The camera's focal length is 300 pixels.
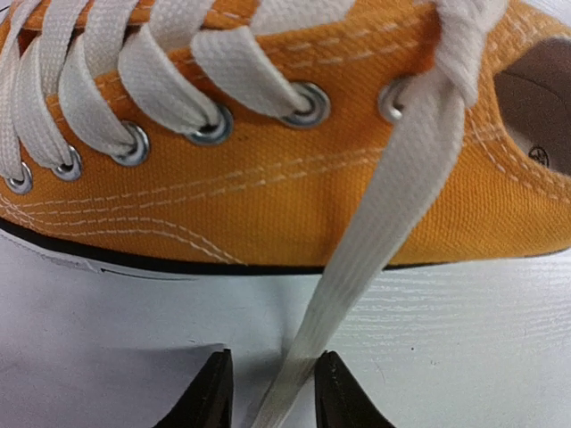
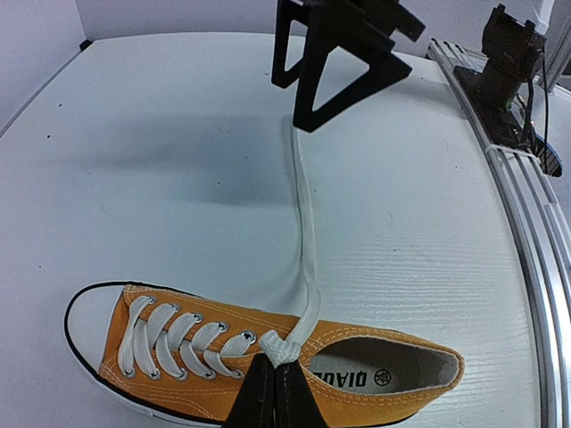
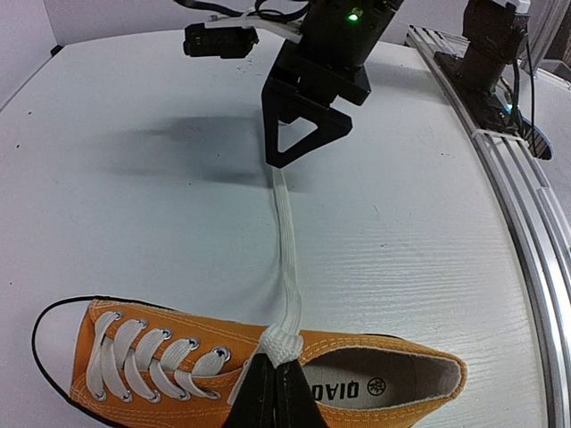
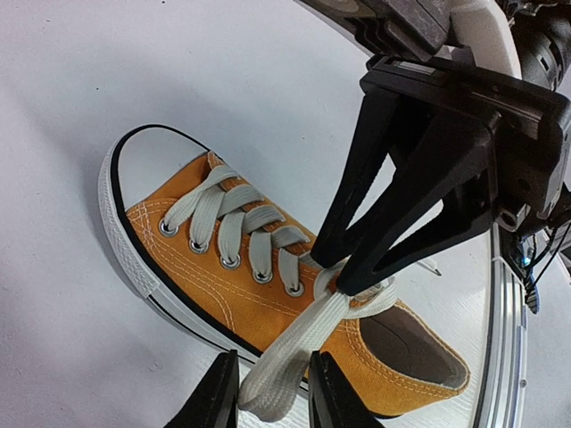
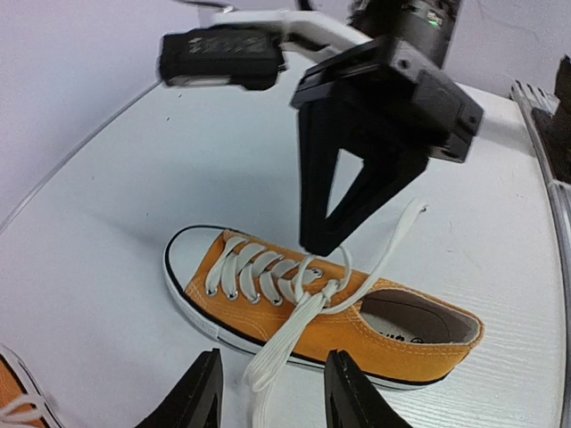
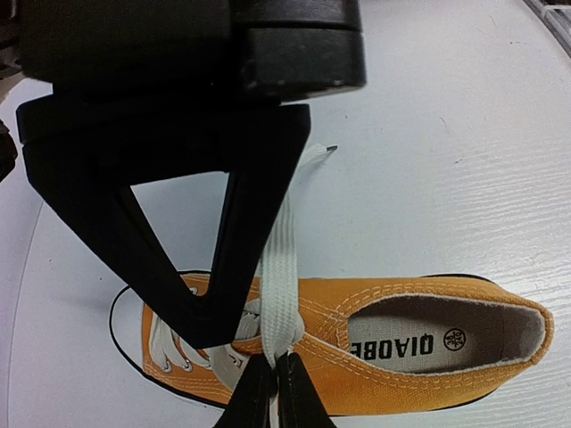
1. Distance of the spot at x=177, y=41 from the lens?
3.4 cm
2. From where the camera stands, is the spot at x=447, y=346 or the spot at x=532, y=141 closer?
the spot at x=447, y=346
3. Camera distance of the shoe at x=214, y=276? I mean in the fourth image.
14.1 cm
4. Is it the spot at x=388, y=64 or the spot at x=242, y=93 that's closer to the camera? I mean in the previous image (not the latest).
the spot at x=388, y=64
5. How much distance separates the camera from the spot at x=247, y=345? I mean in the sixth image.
12.1 cm
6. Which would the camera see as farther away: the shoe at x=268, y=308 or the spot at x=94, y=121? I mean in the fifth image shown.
the spot at x=94, y=121
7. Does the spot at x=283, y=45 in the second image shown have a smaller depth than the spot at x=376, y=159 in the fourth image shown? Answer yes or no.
no
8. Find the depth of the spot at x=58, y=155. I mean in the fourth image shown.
16.6 cm
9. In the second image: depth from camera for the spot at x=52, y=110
36.2 cm
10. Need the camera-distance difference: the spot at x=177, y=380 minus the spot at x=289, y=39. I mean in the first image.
5.7 cm
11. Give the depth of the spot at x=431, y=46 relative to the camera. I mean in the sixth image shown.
22.0 cm
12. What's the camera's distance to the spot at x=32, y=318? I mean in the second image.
19.2 cm
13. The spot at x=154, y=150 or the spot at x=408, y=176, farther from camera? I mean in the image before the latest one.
the spot at x=154, y=150
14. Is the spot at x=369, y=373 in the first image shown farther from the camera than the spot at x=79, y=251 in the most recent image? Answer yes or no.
no
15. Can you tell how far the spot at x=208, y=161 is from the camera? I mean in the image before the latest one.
37.5 cm
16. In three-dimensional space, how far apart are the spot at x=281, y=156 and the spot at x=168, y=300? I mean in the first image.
6.8 cm
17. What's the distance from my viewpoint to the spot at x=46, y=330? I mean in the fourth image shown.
11.7 cm
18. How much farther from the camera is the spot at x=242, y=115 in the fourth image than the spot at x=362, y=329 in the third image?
7.3 cm
